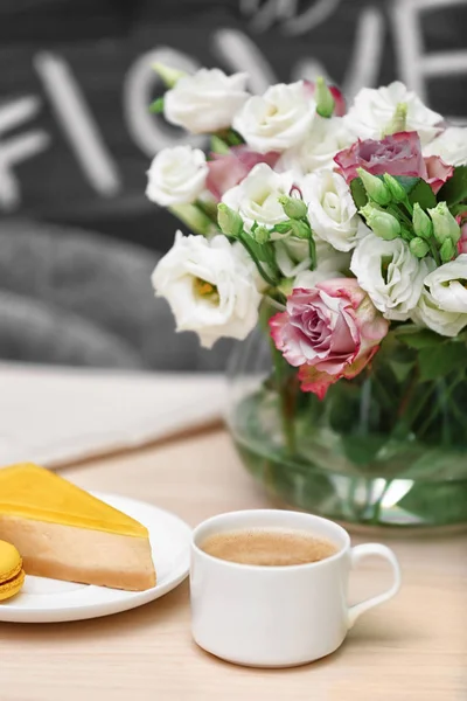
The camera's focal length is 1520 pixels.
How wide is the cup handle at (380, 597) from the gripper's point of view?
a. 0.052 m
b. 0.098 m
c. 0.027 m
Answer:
c. 0.027 m
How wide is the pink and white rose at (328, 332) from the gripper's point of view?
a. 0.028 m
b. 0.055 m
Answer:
b. 0.055 m
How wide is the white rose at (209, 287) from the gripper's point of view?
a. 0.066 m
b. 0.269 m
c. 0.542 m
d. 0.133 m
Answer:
a. 0.066 m
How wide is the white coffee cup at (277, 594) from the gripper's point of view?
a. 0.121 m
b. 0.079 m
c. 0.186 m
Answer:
b. 0.079 m
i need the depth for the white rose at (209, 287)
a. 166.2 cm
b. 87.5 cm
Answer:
b. 87.5 cm
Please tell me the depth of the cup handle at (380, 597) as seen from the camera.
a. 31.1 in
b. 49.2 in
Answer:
a. 31.1 in
